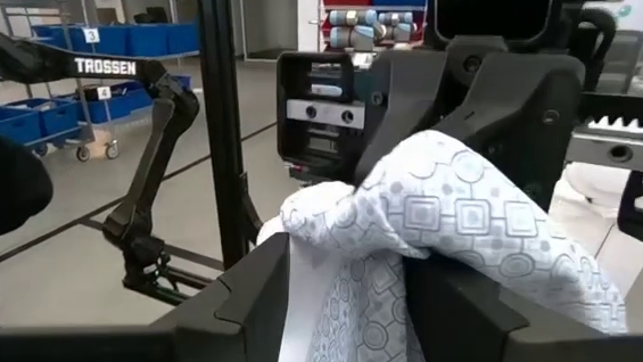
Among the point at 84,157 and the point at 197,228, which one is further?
the point at 84,157

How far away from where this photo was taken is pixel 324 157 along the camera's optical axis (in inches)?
7.23

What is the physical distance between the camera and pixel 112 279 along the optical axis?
179.5 cm

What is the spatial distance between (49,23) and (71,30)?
0.955ft

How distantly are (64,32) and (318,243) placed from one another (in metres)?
3.83

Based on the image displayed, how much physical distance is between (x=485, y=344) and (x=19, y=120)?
367.5cm

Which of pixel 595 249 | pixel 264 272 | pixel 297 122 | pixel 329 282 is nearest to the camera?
pixel 264 272

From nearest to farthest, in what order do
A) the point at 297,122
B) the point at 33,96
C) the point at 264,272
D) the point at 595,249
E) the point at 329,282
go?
1. the point at 264,272
2. the point at 329,282
3. the point at 297,122
4. the point at 595,249
5. the point at 33,96

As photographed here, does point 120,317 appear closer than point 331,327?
No

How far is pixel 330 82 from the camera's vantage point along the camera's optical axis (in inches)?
6.85

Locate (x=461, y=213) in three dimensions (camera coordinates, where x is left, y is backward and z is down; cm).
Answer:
(-3.0, -8.0, 0.7)

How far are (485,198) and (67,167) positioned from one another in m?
3.79

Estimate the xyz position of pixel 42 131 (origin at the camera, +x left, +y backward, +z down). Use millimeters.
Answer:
(2292, -2952, -408)

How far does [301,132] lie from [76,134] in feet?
12.40

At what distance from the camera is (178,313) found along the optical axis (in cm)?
6.0

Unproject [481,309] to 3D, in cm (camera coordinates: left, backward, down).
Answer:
(-2.9, -6.5, 2.3)

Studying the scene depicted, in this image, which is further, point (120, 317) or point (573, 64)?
point (120, 317)

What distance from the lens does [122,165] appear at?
10.491 feet

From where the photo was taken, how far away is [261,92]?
495.4 centimetres

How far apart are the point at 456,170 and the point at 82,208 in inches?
114.63

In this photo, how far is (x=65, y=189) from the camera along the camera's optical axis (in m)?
2.74

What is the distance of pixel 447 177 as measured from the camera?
3.22 inches

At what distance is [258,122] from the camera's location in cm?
419.0
